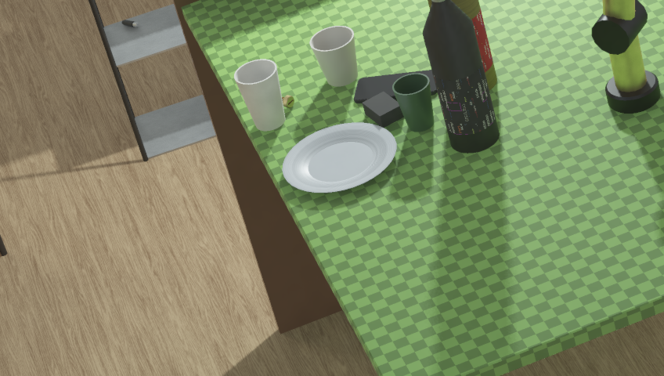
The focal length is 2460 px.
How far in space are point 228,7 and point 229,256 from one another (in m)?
0.96

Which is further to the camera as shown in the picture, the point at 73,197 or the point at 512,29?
the point at 73,197

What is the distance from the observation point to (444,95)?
4.22 m

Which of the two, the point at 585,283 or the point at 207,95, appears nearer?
the point at 585,283

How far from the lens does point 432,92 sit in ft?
14.61

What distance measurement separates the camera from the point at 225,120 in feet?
16.73

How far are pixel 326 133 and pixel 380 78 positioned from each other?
183 mm

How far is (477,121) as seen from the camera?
4244 mm

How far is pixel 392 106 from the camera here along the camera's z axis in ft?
14.47

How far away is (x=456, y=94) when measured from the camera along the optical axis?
4210mm

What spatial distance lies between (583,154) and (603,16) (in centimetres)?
23.7

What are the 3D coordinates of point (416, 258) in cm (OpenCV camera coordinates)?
(13.9, 11.7, 407.1)

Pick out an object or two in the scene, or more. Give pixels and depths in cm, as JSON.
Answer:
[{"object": "cup", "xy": [336, 54], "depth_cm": 450.2}]

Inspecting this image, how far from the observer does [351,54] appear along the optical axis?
4.52 meters

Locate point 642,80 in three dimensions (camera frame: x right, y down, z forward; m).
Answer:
(0.537, -0.186, 4.251)

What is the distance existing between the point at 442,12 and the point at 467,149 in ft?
0.89

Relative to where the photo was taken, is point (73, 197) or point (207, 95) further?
point (73, 197)

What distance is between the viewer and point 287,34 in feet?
15.59
